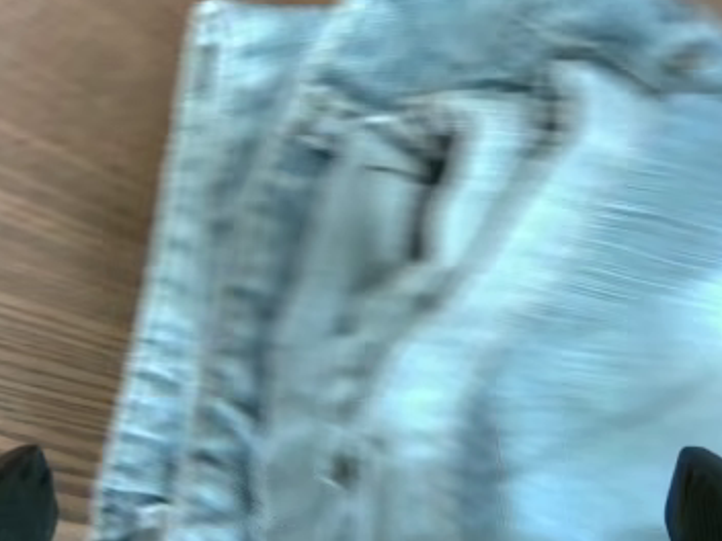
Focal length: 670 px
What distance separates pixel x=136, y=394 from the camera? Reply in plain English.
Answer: From the viewpoint of this photo, pixel x=136, y=394 is 17.1 centimeters away.
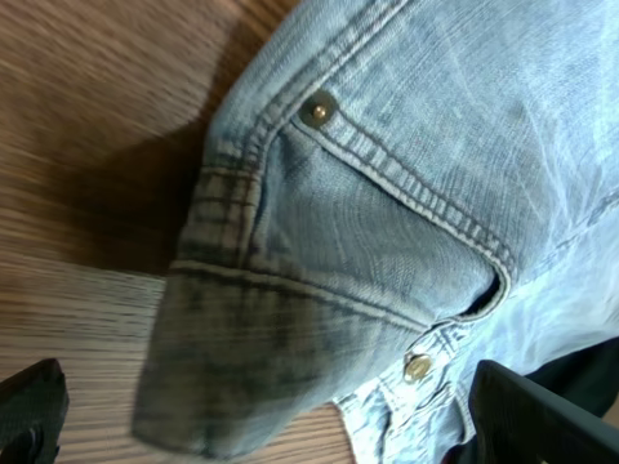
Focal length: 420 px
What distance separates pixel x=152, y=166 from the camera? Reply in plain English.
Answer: From the viewpoint of this photo, pixel x=152, y=166 is 10.2 centimeters away.
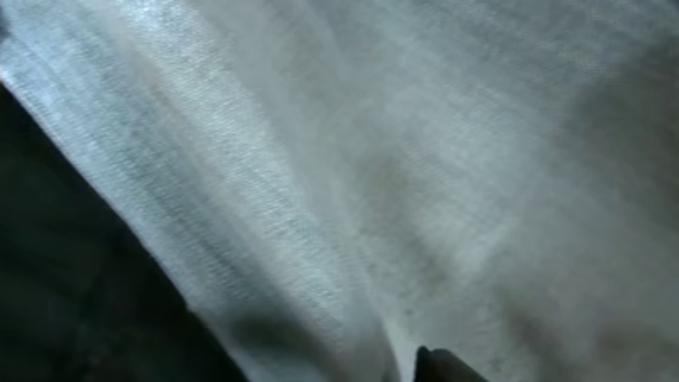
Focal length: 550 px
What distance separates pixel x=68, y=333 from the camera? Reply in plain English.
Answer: From the viewpoint of this photo, pixel x=68, y=333 is 11.9 centimeters away.
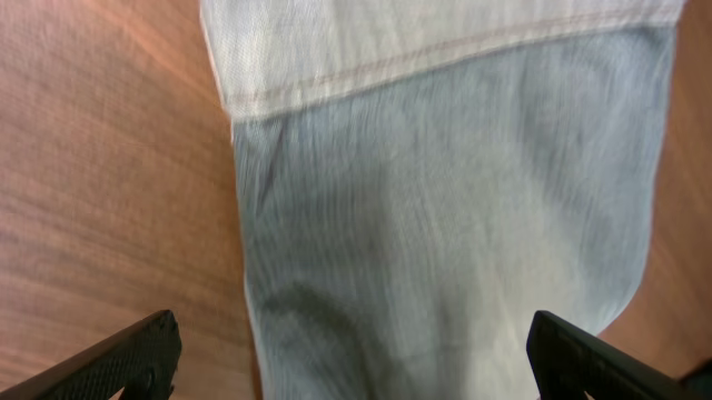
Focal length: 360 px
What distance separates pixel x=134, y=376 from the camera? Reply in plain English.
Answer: From the viewpoint of this photo, pixel x=134, y=376 is 7.8 centimeters away.
